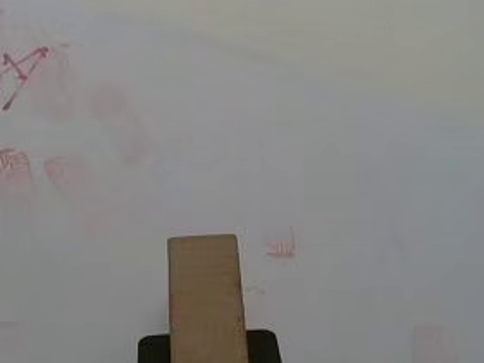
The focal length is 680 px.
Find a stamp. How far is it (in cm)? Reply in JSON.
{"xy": [209, 326], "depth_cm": 15.9}
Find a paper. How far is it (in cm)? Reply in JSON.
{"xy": [366, 167], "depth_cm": 21.6}
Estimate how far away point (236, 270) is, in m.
0.166
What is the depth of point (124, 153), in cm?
22.1
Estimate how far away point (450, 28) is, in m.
0.250
